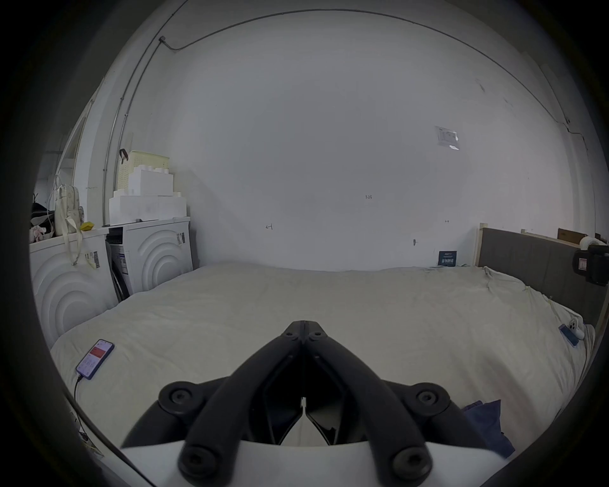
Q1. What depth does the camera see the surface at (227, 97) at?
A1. 41.4 inches.

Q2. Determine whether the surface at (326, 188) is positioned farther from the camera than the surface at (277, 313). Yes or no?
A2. Yes.

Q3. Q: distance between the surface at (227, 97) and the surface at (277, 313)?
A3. 63.0 inches.

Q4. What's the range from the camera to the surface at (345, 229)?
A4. 44.4 inches.

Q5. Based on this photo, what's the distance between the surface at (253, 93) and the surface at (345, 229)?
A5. 49.6 inches.

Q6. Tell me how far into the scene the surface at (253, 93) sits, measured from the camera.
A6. 40.4 inches.

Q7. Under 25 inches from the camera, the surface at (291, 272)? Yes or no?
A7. No.

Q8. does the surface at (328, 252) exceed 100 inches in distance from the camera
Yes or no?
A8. No.

